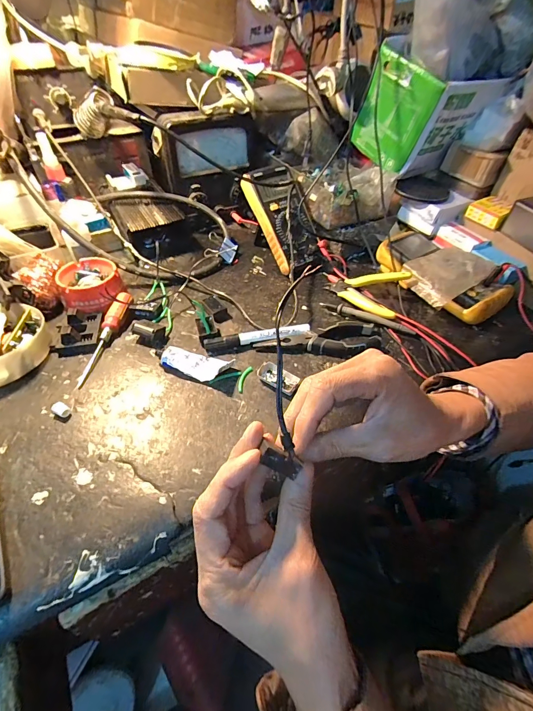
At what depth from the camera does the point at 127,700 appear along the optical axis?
2.043 ft

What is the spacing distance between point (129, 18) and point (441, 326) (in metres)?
0.697

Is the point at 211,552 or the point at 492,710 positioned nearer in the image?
the point at 211,552

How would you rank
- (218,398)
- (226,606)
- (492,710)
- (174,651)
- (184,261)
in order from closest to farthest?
(226,606)
(492,710)
(218,398)
(184,261)
(174,651)

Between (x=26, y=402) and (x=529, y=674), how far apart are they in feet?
1.645

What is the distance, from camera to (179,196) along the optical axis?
0.604 meters

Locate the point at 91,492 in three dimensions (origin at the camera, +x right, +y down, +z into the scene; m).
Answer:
(-0.157, 0.123, 0.311)

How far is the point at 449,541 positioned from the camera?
2.135 feet

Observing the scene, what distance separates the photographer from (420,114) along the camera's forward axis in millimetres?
498

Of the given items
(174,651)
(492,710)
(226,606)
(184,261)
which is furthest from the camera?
(174,651)

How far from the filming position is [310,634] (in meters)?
0.200

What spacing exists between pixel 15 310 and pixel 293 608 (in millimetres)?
481

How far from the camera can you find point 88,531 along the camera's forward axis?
290 millimetres

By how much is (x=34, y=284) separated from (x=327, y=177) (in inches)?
18.61

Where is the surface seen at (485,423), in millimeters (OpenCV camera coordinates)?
(186, 58, 294)

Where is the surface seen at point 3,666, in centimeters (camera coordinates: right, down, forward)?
(-21.6, 25.6, 28.5)

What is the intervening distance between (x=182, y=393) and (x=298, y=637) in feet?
0.829

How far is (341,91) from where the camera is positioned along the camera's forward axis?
0.544 m

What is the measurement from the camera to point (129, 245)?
0.552 meters

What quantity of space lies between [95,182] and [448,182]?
637 mm

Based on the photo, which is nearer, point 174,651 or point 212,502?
point 212,502

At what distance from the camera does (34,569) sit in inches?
10.67

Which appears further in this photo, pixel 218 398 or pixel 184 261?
pixel 184 261
